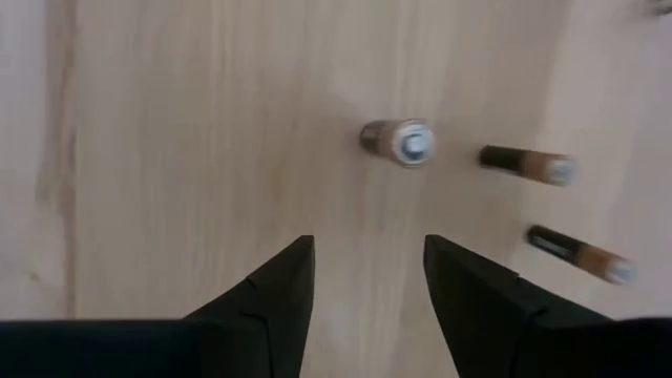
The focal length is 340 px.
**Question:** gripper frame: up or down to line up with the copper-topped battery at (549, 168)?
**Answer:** It's up.

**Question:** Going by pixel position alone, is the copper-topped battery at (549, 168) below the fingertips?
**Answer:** No.

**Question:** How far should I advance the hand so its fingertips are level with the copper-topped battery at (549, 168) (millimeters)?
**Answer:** Around 7mm forward.

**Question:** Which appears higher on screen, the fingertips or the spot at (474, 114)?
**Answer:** In the photo, the spot at (474, 114) appears higher than the fingertips.

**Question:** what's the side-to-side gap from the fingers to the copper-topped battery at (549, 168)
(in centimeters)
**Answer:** 5.6cm right or so.

